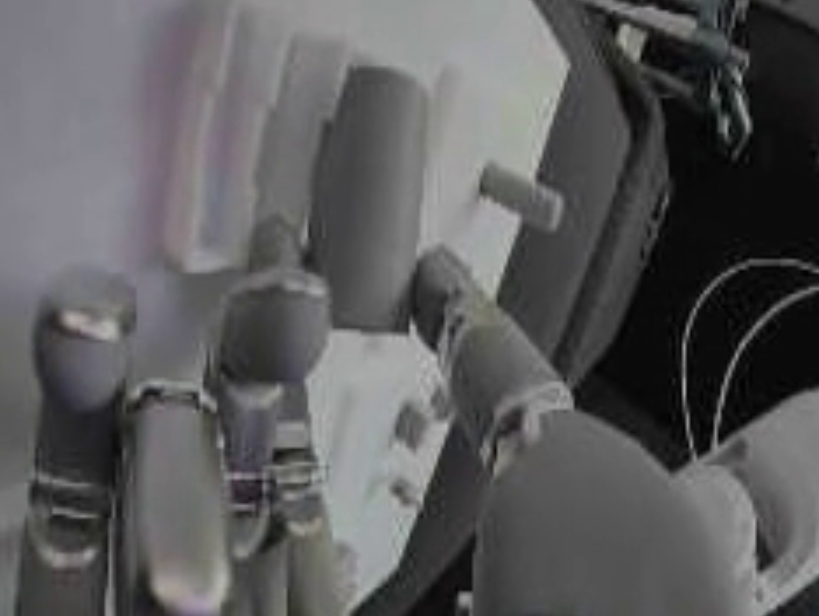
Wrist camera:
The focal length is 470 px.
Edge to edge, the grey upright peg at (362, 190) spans 0.031 meters.
